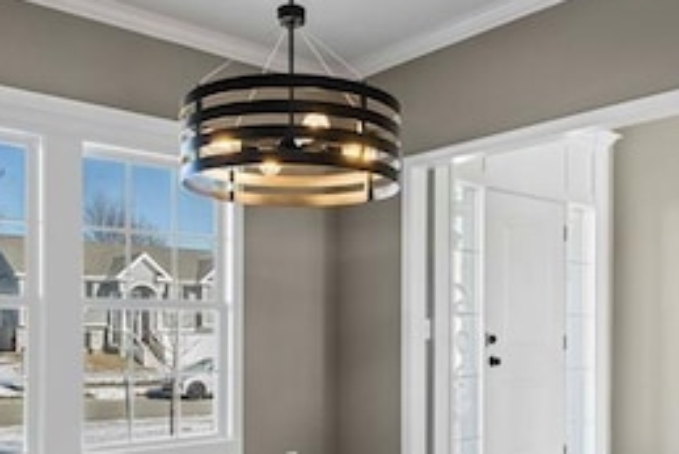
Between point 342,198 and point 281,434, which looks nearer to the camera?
point 342,198

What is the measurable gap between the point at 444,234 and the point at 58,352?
2.32 meters

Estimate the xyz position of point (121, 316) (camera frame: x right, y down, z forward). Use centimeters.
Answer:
(-116, 48, 421)

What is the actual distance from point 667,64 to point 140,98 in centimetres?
258

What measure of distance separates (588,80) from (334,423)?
2545 millimetres

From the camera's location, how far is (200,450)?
14.3 feet

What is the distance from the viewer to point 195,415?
4.45m

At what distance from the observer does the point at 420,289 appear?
472 cm

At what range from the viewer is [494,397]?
533 cm

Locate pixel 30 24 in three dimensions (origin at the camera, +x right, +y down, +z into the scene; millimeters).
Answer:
(-1498, -956, 3985)

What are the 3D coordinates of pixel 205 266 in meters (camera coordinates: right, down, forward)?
(-0.77, 0.24, 4.57)

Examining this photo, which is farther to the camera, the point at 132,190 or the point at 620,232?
the point at 620,232

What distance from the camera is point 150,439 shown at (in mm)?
4234

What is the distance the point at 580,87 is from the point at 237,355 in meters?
2.31

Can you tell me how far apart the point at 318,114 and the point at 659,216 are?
16.1 feet

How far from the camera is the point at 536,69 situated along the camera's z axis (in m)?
4.12

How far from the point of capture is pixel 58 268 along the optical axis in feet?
12.8

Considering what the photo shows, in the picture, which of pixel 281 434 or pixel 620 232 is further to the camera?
pixel 620 232

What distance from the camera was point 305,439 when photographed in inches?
191

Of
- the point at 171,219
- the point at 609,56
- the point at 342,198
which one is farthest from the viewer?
the point at 171,219

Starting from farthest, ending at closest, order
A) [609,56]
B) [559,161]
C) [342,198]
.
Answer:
1. [559,161]
2. [609,56]
3. [342,198]

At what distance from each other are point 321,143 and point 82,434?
2.55 m

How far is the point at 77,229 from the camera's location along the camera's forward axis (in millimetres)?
3987
